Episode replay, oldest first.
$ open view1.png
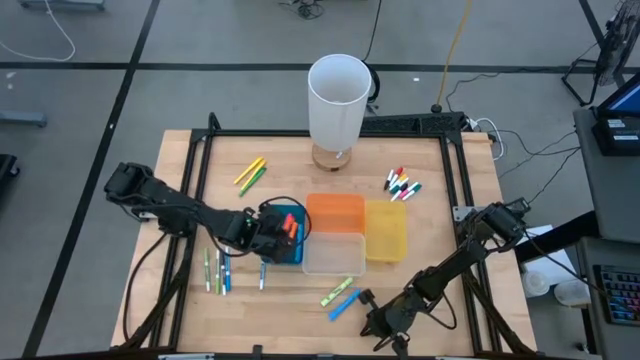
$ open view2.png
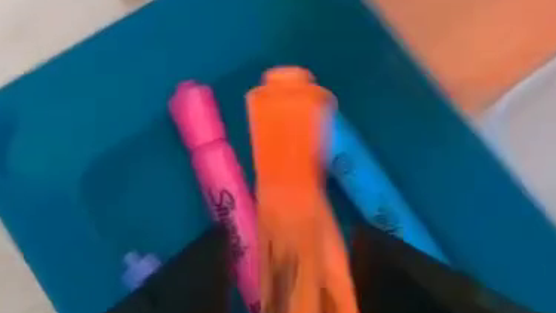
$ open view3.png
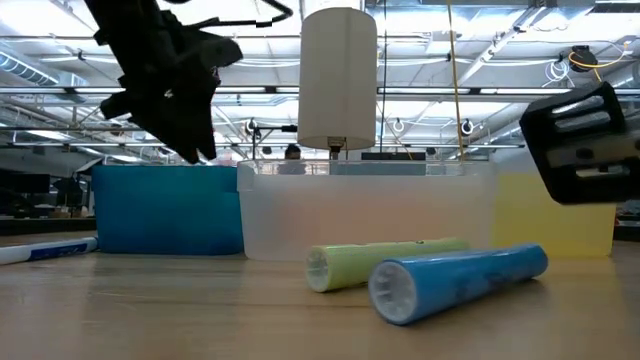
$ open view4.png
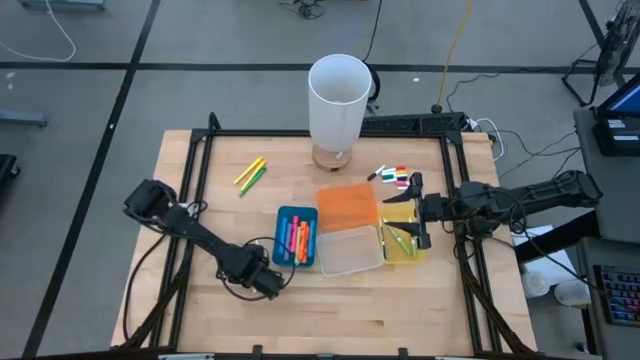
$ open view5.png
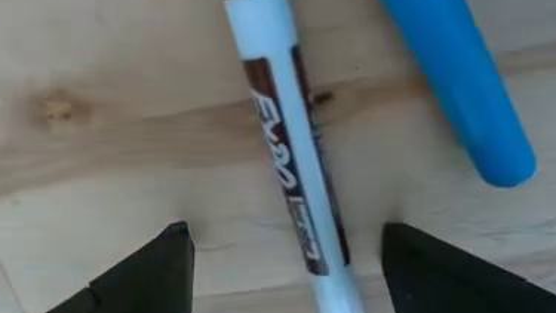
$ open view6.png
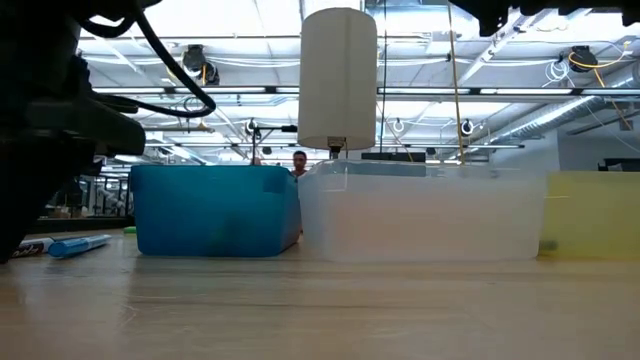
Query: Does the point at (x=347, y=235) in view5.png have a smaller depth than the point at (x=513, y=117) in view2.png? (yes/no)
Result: yes
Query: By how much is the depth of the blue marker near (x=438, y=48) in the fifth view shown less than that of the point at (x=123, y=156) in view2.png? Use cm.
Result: 11.5
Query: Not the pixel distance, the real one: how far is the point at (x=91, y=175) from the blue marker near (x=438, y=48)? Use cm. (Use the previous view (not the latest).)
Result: 7.7
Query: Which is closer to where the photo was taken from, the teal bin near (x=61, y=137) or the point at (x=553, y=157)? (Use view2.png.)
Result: teal bin near (x=61, y=137)
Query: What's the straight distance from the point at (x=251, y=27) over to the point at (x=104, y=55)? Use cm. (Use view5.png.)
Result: 3.2
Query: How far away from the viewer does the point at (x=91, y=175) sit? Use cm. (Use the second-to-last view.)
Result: 10.6
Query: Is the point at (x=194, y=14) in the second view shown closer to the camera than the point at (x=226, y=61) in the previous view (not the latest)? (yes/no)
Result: no
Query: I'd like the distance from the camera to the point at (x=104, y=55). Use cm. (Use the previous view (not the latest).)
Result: 9.5
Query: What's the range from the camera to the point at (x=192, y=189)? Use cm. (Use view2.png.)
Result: 19.9
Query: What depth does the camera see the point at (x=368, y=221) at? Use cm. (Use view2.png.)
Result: 18.5
